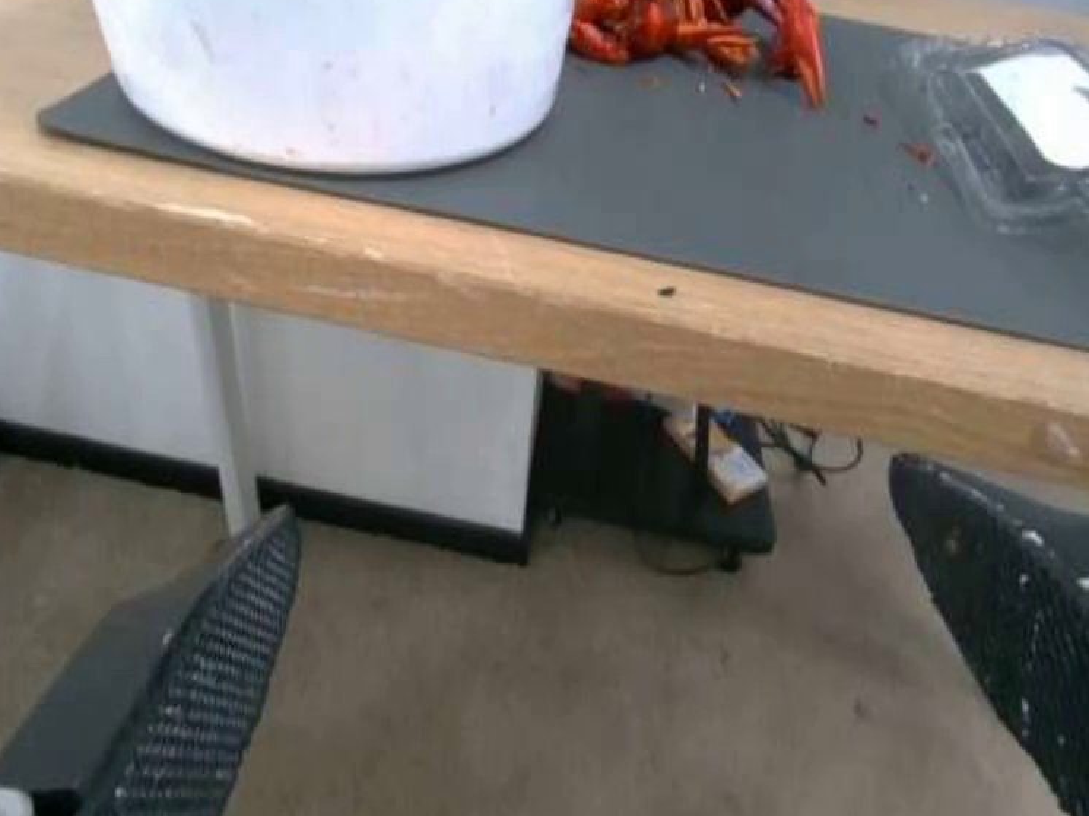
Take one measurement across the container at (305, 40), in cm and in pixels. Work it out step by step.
Actual size ≈ 16.3 cm
Edge pixels: (105, 40), (564, 40)
Size in pixels = 564 - 105 = 459 px
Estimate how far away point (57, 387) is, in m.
1.13
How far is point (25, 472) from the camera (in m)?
1.17
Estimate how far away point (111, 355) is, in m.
1.09
